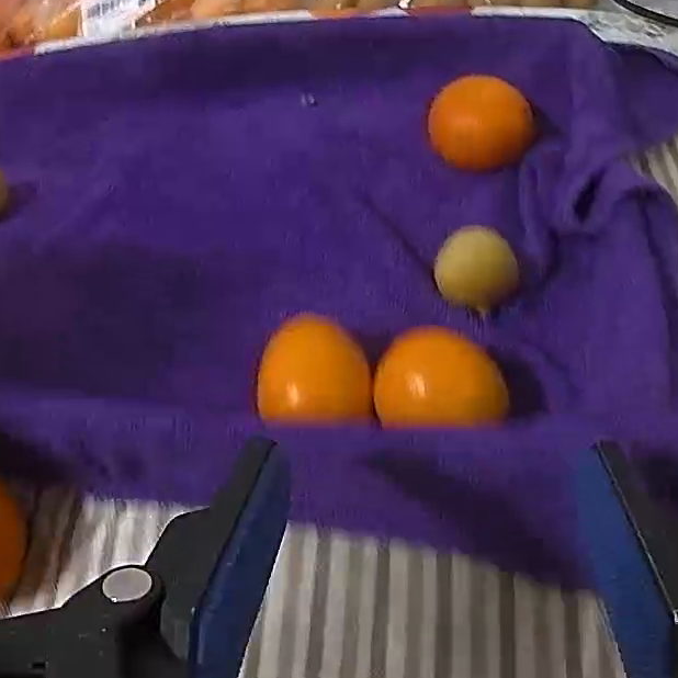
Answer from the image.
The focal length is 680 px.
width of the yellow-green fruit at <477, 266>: 0.025 m
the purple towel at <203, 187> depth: 0.262 m
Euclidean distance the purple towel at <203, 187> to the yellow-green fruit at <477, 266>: 0.127 m
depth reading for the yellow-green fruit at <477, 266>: 0.200 m
